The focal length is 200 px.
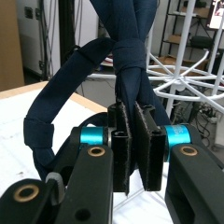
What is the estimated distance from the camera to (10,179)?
1.077 feet

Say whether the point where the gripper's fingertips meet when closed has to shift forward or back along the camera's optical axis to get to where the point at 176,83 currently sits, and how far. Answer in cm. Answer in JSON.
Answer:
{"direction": "forward", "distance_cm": 9.5}

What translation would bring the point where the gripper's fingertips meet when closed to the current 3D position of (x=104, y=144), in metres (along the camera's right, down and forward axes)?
(-0.010, 0.007, -0.030)

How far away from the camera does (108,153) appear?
2.70 inches

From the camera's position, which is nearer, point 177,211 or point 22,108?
point 177,211

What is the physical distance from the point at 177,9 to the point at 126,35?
11.102 feet

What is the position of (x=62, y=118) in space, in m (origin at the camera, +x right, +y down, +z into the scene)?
(-0.125, 0.015, 0.516)

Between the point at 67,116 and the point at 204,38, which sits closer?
the point at 67,116

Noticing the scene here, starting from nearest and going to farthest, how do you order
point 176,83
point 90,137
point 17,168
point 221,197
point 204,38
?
point 221,197
point 90,137
point 176,83
point 17,168
point 204,38

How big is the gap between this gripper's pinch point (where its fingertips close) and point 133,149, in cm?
1.8

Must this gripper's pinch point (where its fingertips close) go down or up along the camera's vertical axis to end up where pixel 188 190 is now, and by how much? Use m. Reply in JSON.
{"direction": "down", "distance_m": 0.016}

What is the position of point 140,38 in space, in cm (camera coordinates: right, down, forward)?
(1.7, -4.3, 12.0)

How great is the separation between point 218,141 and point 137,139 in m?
1.751

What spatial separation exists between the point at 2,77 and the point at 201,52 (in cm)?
254.4

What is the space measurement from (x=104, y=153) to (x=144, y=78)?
0.201 feet

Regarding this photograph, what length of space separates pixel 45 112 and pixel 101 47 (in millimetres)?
61

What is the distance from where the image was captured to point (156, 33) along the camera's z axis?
10.700 ft

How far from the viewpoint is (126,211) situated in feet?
0.978

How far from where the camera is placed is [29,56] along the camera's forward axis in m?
2.261

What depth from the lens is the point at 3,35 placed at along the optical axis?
68.04 inches

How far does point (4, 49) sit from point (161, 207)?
1930 millimetres

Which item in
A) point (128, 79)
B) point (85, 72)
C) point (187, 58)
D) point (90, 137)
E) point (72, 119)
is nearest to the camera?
point (90, 137)

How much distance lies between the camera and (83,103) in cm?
60.8

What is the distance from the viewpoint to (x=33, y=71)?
2320 millimetres

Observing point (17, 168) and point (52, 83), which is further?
point (17, 168)

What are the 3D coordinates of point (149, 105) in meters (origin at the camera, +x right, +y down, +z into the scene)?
(0.020, -0.004, 0.112)

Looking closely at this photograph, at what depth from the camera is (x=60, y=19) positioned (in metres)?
1.279
